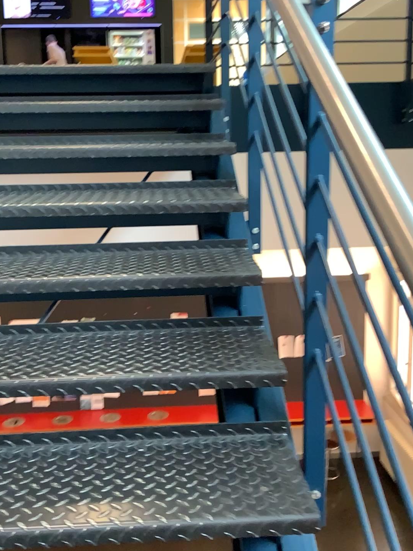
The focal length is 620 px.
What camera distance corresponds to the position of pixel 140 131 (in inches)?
97.0

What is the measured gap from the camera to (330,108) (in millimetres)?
795

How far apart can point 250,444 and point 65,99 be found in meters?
1.83

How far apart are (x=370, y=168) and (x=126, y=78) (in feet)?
7.40

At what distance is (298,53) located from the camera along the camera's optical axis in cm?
87

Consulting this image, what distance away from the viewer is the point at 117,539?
1.19 metres

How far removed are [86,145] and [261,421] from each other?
1227mm

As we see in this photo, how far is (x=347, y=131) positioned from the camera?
28.5 inches

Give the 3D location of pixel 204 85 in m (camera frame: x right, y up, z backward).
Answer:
(-0.01, 0.84, -2.66)

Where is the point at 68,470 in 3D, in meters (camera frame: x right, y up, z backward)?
(-0.30, -0.42, -1.34)

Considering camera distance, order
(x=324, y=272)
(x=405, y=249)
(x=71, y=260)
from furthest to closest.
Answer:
1. (x=71, y=260)
2. (x=324, y=272)
3. (x=405, y=249)

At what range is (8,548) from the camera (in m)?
1.18

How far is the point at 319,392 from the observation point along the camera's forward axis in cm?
149

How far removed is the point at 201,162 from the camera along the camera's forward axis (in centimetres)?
228

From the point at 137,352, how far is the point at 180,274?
0.92ft

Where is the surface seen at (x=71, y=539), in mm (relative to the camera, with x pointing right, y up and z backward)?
(-252, -492, -1175)

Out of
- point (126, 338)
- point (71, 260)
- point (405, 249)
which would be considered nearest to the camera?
point (405, 249)

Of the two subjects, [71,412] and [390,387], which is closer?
[390,387]

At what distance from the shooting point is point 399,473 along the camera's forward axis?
984mm

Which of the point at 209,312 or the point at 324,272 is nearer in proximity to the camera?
the point at 324,272

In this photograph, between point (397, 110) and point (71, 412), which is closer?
point (71, 412)

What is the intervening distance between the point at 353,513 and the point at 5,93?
7.27 feet

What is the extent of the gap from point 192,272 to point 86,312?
1.07 ft
